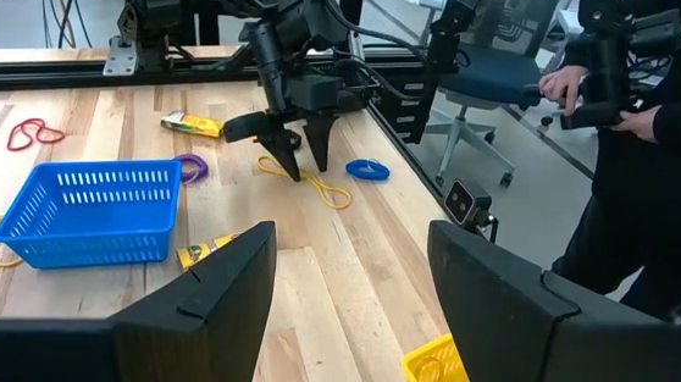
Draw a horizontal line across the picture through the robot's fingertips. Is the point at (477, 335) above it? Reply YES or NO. NO
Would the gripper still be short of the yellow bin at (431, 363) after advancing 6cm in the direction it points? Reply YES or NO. YES
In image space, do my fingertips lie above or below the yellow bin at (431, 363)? above
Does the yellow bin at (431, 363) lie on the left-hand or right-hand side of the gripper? right
